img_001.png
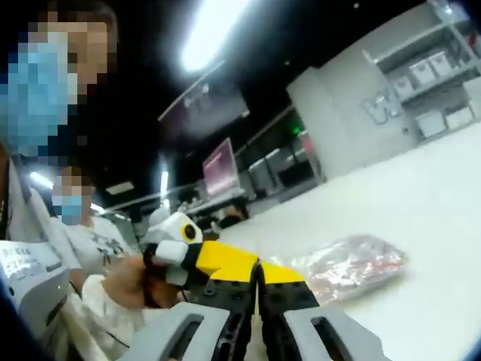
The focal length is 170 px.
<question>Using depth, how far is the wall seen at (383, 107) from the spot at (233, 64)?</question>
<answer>2.41 meters.</answer>
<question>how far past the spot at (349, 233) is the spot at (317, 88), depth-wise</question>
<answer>2.37 meters.</answer>
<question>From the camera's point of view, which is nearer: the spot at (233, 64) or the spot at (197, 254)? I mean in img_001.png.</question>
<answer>The spot at (197, 254).</answer>
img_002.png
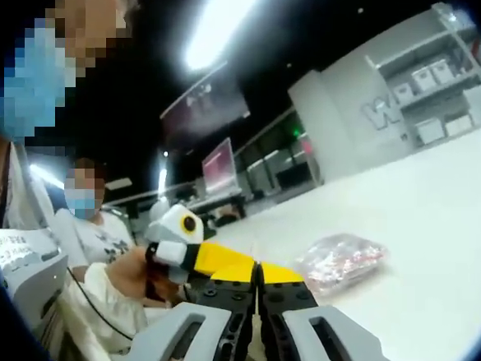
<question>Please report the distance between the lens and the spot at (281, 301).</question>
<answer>0.06 meters.</answer>
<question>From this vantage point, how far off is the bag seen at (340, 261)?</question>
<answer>0.11 meters.</answer>
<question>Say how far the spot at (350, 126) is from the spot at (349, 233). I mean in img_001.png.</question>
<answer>2.95 meters.</answer>
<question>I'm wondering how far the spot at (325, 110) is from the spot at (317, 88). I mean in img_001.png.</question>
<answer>0.45 meters.</answer>
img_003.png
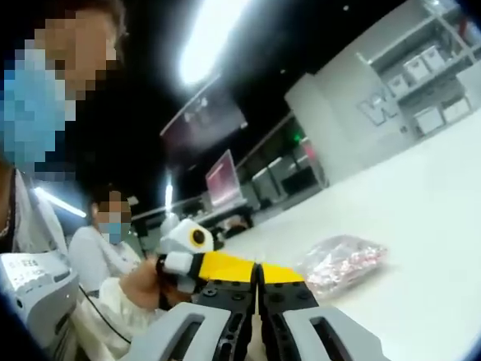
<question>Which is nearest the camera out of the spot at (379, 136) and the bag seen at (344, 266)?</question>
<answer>The bag seen at (344, 266).</answer>
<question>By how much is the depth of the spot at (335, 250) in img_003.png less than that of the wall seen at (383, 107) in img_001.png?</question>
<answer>1.71 meters.</answer>
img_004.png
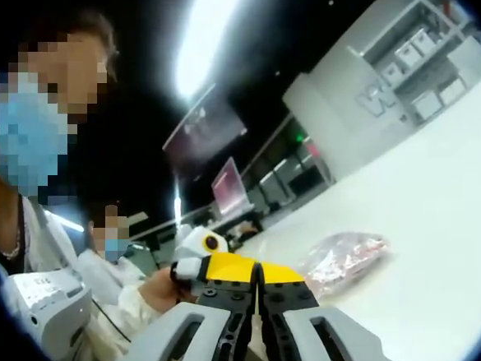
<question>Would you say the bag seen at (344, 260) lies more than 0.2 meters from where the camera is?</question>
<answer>No.</answer>
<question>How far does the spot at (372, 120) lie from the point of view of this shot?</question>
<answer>2.05 meters.</answer>
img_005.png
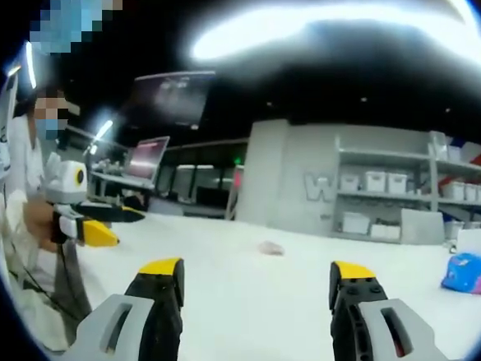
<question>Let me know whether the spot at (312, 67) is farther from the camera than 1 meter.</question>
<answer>Yes.</answer>
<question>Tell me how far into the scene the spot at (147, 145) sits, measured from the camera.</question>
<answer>0.86 meters.</answer>
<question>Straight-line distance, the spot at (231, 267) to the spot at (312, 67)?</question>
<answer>2.49 meters.</answer>
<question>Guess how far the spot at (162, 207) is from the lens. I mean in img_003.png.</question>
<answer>5.08 meters.</answer>
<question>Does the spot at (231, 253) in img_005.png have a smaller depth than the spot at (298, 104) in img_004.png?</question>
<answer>Yes.</answer>
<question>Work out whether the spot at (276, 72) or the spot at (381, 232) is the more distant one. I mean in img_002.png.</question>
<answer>The spot at (276, 72).</answer>
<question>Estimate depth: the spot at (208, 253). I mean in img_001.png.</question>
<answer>0.13 meters.</answer>
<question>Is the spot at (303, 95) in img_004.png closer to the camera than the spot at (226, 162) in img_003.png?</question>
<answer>No.</answer>
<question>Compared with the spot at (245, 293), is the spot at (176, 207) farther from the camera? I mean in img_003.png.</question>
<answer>Yes.</answer>
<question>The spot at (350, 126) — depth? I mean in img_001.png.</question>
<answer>2.42 meters.</answer>
